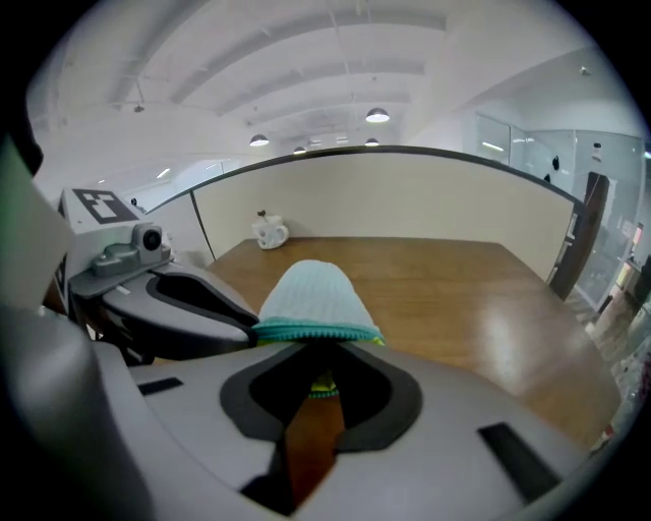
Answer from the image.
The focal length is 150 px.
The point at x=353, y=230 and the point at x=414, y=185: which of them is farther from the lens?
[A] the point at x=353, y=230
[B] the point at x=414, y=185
A
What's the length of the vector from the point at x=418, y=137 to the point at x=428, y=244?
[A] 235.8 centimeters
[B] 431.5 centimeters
B
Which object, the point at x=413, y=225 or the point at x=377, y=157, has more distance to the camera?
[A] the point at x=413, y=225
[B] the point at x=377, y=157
A
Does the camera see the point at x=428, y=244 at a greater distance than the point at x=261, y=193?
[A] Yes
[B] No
B
